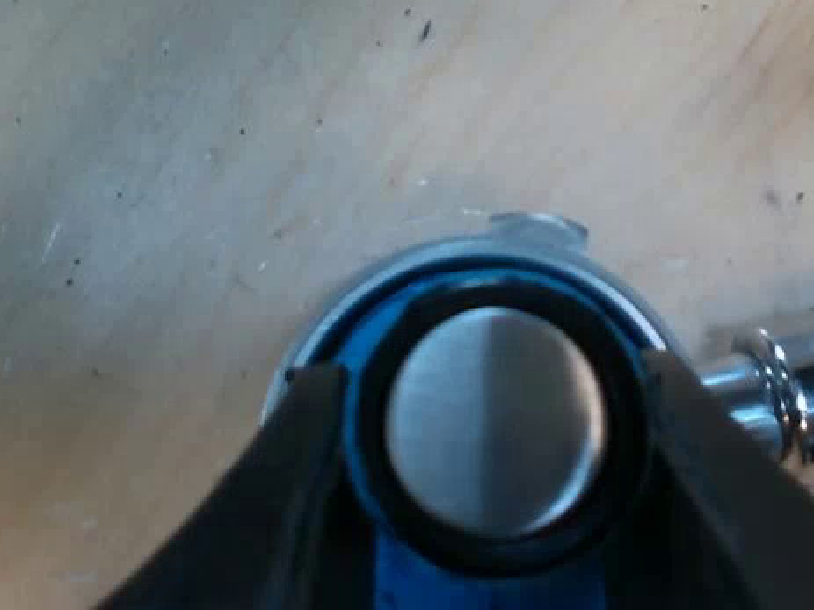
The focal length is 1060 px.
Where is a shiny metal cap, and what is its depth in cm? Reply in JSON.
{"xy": [496, 417], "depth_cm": 8.5}
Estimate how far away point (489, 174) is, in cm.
17.0
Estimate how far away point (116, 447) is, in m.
0.16
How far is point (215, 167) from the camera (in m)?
0.16
